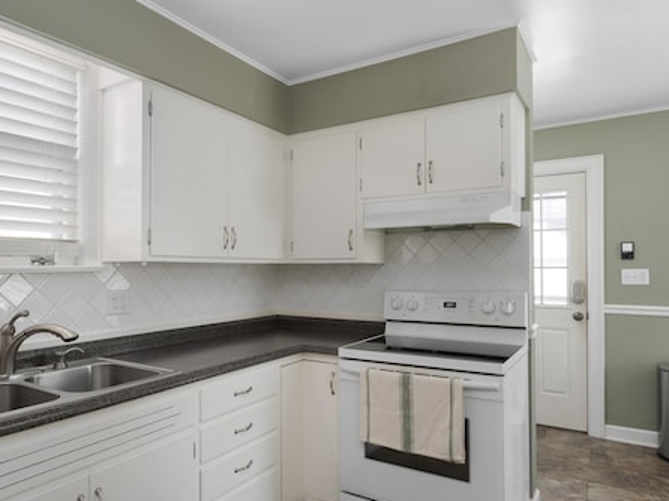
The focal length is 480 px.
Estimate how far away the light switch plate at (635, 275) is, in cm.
357.2
